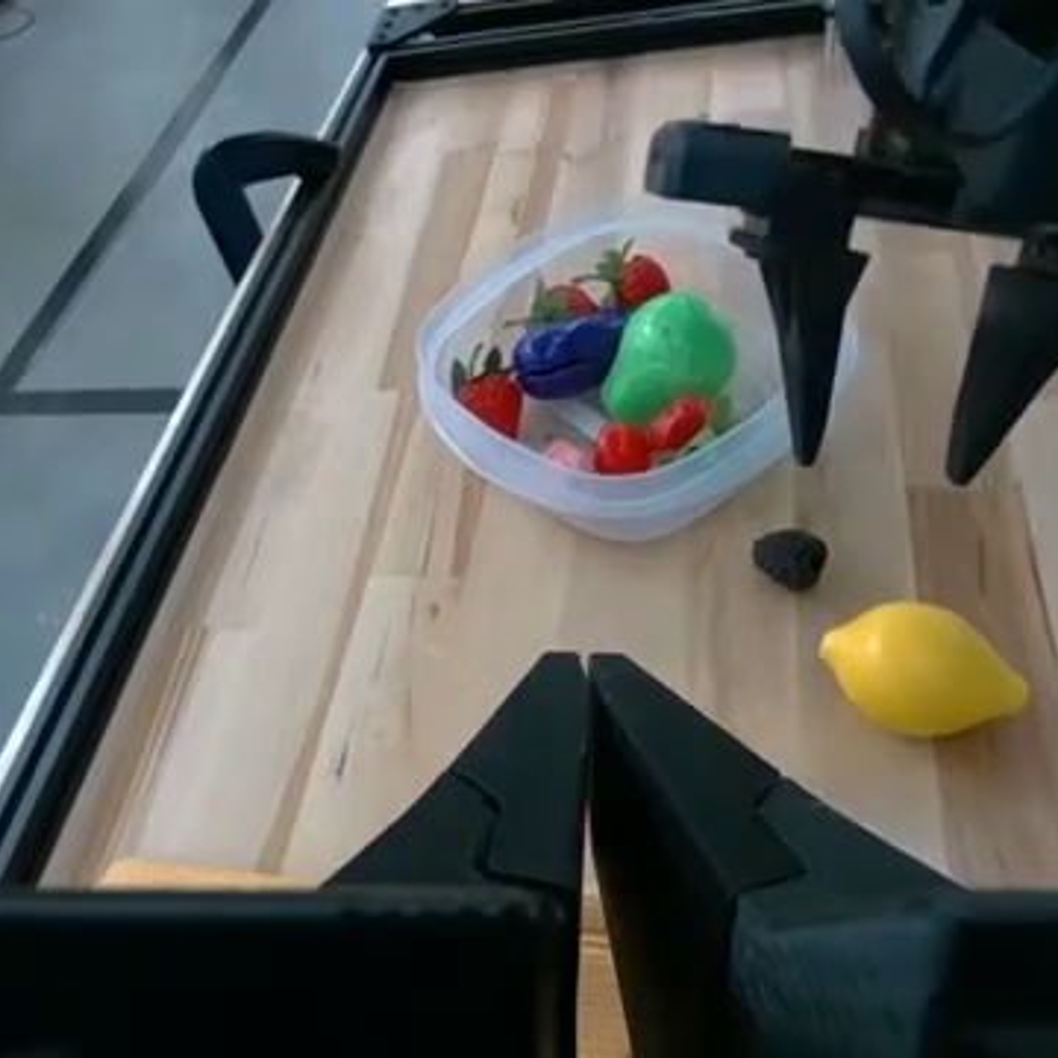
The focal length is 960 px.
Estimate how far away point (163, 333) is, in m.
2.266
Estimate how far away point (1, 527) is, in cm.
194.1
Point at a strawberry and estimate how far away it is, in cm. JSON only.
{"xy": [489, 395], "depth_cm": 45.3}
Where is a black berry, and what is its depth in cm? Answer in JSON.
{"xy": [789, 553], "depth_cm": 36.9}
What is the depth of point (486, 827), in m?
0.065
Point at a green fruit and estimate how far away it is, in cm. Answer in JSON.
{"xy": [671, 365], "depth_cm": 41.3}
